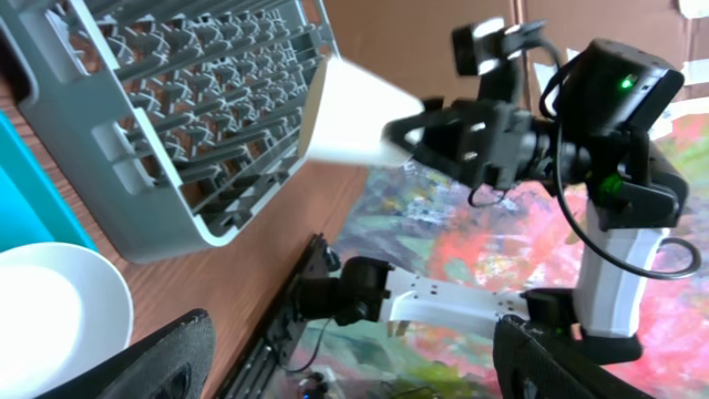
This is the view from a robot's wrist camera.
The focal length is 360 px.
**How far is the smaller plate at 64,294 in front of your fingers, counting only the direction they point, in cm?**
15.1

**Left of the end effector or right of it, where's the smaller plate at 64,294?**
left

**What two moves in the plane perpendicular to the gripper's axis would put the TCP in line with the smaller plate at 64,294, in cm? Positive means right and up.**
(-23.2, -11.9)

